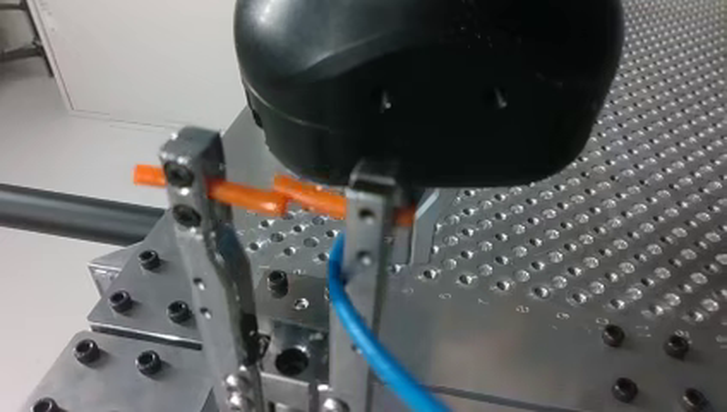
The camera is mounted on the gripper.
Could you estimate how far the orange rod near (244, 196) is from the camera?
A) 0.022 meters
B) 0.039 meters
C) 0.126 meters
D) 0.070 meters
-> D
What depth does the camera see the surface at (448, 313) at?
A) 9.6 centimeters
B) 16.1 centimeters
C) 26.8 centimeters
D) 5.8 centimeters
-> C
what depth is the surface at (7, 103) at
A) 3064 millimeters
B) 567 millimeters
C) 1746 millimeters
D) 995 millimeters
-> C
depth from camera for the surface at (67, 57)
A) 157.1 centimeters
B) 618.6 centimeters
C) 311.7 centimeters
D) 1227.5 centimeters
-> A
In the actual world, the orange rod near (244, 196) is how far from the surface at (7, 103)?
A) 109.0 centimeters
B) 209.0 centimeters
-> B
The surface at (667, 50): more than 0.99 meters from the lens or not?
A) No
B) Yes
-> A
